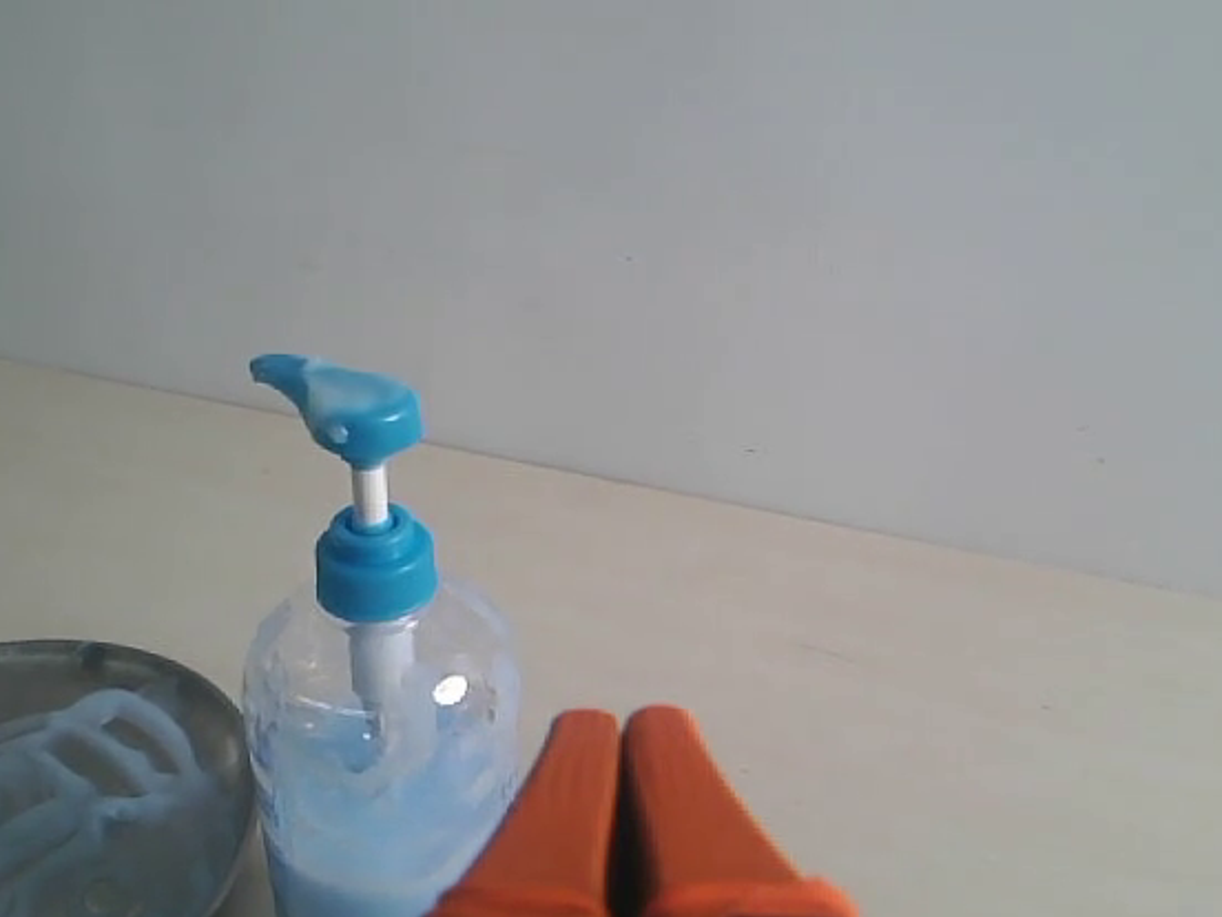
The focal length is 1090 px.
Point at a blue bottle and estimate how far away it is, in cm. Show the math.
Position in the image: (377, 754)
Opposite edges: (241, 689), (518, 683)
Size in the image = sqrt((518 - 241)**2 + (689 - 683)**2) = 277 px
True size ~ 8.6 cm
Distance = focal length * true size / size in the image = 1090 * 8.6 / 277 = 33.8 cm
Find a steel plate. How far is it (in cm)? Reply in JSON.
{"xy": [215, 765], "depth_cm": 52.9}
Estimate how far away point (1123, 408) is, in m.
0.626
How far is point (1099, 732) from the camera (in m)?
0.567
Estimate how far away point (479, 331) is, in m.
0.745
